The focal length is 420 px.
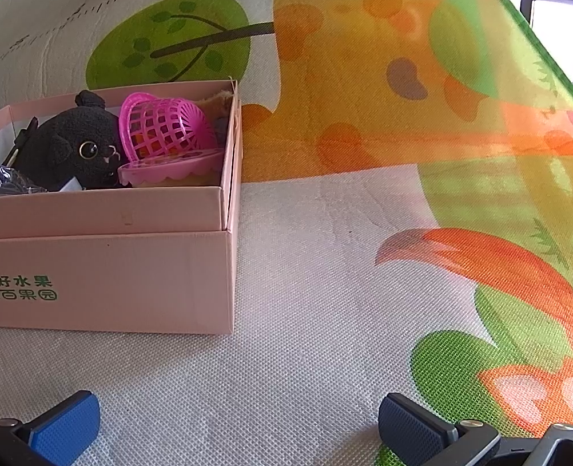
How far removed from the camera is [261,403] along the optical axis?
150 millimetres

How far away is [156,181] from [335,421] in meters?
0.133

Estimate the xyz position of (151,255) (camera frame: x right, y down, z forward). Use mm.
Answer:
(-50, 8, 152)

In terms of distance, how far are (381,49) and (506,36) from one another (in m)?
0.139

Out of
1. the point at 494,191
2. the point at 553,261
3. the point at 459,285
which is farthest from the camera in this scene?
the point at 494,191

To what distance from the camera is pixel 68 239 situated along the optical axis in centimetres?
14.3

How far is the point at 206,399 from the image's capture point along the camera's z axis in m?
0.149

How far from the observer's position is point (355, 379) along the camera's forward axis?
16.4 centimetres

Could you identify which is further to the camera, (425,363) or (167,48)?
(167,48)

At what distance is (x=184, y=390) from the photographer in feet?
0.498

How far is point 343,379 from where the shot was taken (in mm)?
163

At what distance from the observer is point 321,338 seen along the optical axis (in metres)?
0.183

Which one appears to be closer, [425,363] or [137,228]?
[137,228]

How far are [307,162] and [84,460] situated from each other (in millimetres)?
270

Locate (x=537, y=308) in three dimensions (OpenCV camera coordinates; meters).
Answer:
(0.148, 0.038, 0.216)

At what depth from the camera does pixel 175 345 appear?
172 millimetres

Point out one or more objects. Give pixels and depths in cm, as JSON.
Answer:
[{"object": "pink cardboard box", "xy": [95, 281], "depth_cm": 15.6}, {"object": "pink plastic basket", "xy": [163, 130], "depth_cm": 23.5}, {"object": "colourful play mat", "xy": [347, 310], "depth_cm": 20.1}, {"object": "black plush toy", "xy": [71, 147], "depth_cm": 20.8}]

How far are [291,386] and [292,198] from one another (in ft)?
0.535
